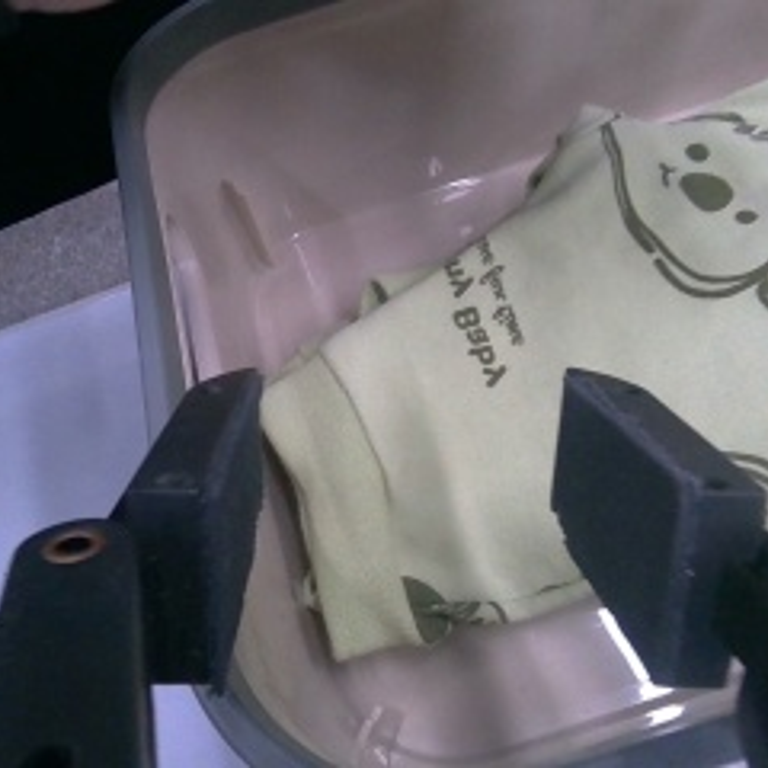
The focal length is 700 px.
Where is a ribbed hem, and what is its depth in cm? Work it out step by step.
Position in the image: (312, 424)
Edge pixels: (298, 368), (383, 643)
Apparent size = √((383 − 298)² + (643 − 368)²) = 288 px
Real size ≈ 6.7 cm
Distance from the camera = focal length × real size ÷ apparent size = 700 × 6.7 ÷ 288 = 16.3 cm
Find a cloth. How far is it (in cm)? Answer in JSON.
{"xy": [756, 257], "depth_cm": 17.4}
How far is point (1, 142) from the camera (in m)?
0.888
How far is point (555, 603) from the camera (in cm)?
15.4
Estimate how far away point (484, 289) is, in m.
0.179
